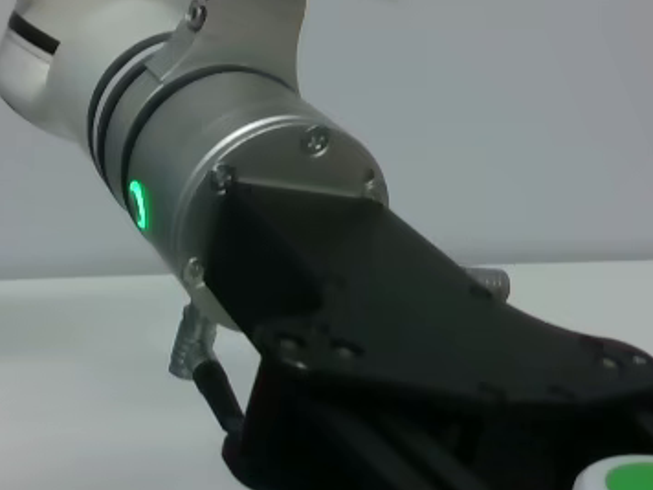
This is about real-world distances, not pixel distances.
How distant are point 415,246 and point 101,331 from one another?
48.1 cm

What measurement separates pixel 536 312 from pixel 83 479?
326 mm

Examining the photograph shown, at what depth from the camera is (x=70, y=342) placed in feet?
2.208

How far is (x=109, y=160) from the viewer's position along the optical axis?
28.5cm

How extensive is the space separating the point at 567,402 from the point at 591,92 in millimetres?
610

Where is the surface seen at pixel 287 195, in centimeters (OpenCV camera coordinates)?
(-0.9, -1.1, 25.0)

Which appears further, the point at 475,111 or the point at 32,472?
the point at 475,111

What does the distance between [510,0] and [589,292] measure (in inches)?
8.06

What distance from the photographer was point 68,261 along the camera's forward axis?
29.92 inches

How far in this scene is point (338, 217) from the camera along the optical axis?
24.4 centimetres

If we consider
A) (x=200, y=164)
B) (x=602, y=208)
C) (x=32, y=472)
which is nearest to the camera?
(x=200, y=164)

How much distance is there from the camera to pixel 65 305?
28.33 inches

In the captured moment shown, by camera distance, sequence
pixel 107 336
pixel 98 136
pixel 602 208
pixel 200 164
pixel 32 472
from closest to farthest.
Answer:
pixel 200 164 → pixel 98 136 → pixel 32 472 → pixel 107 336 → pixel 602 208

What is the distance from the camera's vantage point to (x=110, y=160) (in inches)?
11.13

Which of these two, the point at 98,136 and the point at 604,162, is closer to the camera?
the point at 98,136

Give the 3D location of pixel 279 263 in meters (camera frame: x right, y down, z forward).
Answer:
(-0.009, 0.004, 0.222)

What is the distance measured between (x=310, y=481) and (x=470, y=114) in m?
0.600

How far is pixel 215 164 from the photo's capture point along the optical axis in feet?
0.800

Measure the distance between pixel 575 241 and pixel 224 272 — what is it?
60.5 cm

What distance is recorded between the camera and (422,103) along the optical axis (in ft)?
2.472

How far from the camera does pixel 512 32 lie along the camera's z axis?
2.432ft

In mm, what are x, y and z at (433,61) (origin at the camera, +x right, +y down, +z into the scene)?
(72, -123, 742)
